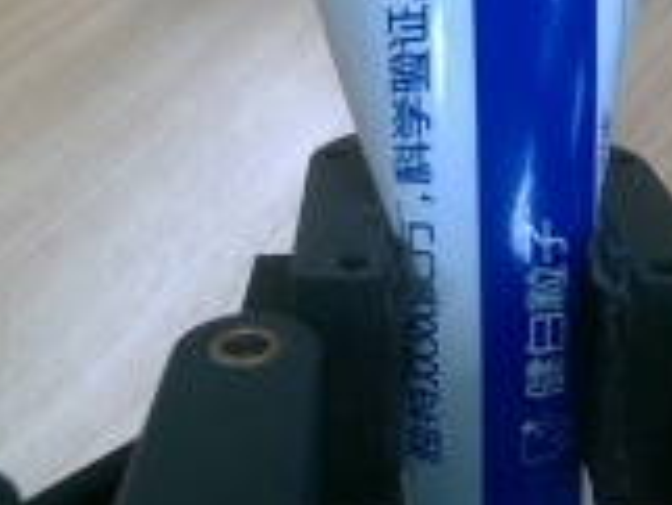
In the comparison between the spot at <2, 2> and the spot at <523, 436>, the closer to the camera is the spot at <523, 436>.
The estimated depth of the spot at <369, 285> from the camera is 8.0 centimeters.
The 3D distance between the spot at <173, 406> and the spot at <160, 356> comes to 16.2 centimeters.
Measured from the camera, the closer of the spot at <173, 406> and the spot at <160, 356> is the spot at <173, 406>.
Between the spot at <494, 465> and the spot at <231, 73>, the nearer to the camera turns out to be the spot at <494, 465>.
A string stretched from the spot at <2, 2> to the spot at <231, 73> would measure 6.4 centimeters.
